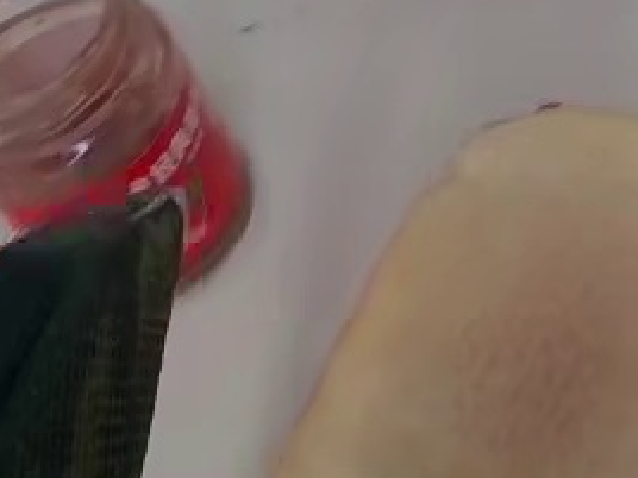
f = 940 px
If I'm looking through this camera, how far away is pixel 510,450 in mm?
204 mm
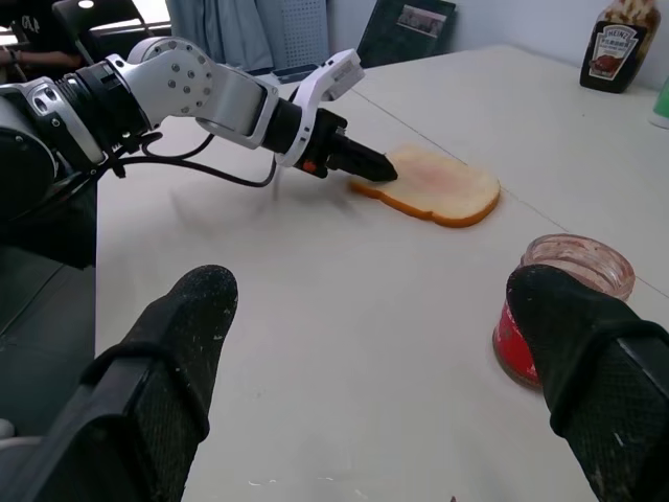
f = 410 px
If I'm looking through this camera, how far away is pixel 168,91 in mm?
328 mm
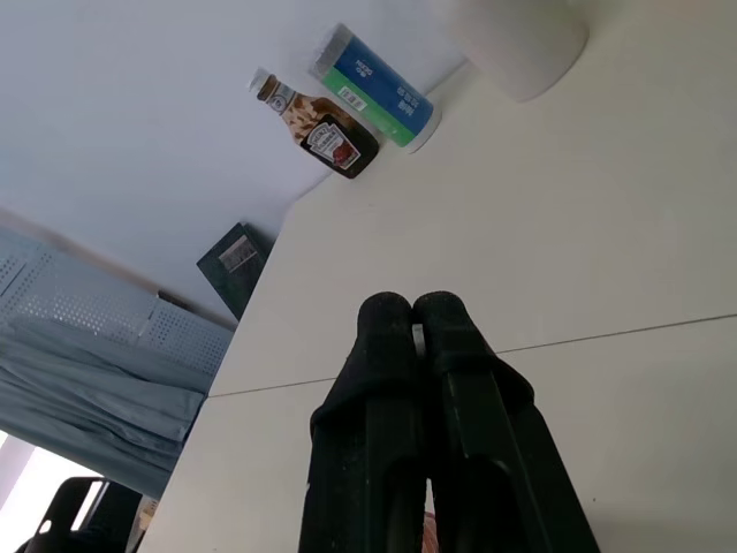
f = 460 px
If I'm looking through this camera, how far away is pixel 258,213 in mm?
997 mm
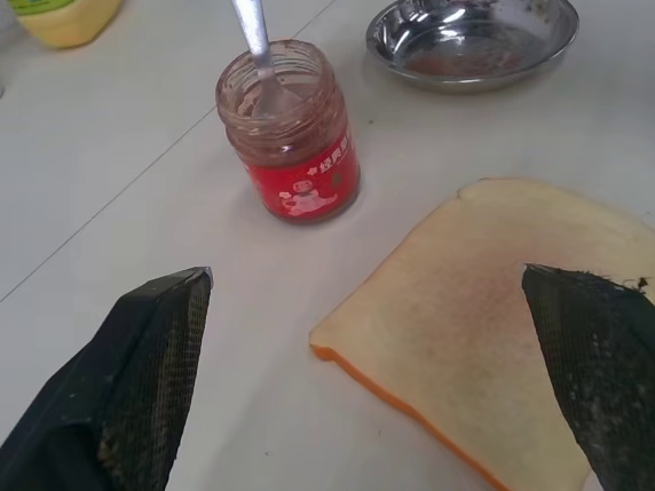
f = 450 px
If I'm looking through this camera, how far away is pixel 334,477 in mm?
172 mm
